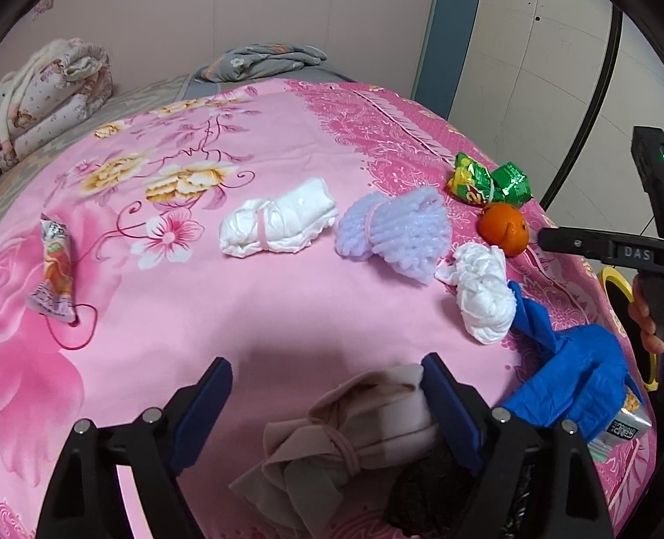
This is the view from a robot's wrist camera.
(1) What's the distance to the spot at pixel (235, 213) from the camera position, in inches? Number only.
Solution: 6.9
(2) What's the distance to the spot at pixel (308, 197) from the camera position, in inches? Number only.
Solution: 7.0
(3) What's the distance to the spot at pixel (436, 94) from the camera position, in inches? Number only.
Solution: 50.2
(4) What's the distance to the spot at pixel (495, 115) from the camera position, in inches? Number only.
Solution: 37.1
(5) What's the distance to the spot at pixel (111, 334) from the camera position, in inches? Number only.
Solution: 5.1
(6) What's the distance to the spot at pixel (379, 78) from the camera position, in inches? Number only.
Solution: 53.3
